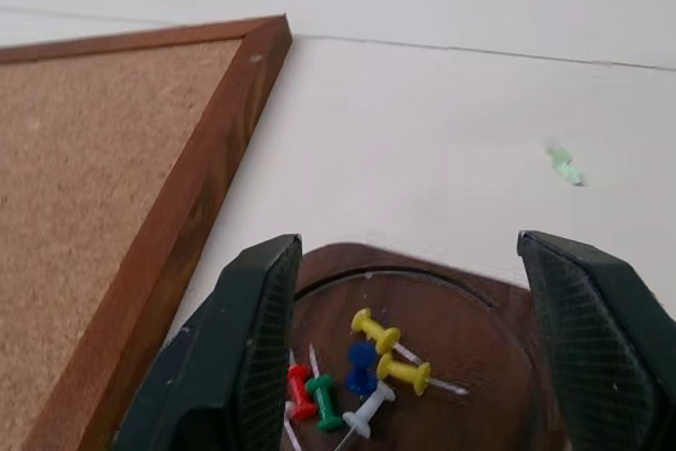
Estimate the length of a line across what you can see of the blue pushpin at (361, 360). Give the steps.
Actual size ≈ 1.5 cm
Edges: (361, 342), (361, 396)
Size in the image = 396 − 342 = 54 px
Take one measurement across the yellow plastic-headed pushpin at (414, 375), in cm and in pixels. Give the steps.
Actual size ≈ 2.4 cm
Edges: (381, 361), (461, 395)
Size in the image = √((461 − 381)² + (395 − 361)²) = 87 px
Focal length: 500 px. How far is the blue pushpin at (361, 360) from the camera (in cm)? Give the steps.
Depth = focal length × actual size ÷ size in the image = 500 × 1.5 ÷ 54 = 13.9 cm
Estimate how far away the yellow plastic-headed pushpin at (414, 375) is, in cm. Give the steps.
Depth = focal length × actual size ÷ size in the image = 500 × 2.4 ÷ 87 = 13.8 cm
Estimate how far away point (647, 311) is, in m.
0.069
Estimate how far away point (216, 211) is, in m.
0.205
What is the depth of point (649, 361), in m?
0.062
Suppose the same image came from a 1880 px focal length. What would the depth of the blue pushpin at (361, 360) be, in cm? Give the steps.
Depth = focal length × actual size ÷ size in the image = 1880 × 1.5 ÷ 54 = 52.2 cm
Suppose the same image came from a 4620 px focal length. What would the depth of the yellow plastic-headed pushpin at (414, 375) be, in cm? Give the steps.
Depth = focal length × actual size ÷ size in the image = 4620 × 2.4 ÷ 87 = 127.4 cm
